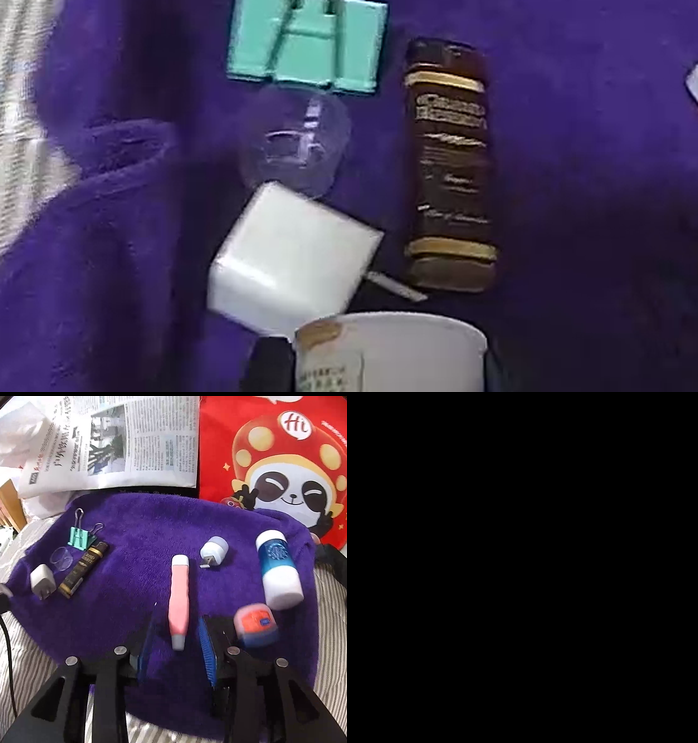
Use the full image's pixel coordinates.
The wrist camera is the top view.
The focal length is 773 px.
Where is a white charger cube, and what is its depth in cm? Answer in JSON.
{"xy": [290, 261], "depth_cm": 16.1}
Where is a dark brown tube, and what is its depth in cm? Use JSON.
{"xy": [450, 165], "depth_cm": 20.5}
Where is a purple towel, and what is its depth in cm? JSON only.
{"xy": [590, 199], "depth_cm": 22.1}
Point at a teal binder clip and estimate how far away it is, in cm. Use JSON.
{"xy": [307, 36], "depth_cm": 21.7}
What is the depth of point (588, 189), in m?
0.223
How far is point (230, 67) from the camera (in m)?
0.213
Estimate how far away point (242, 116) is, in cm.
20.8
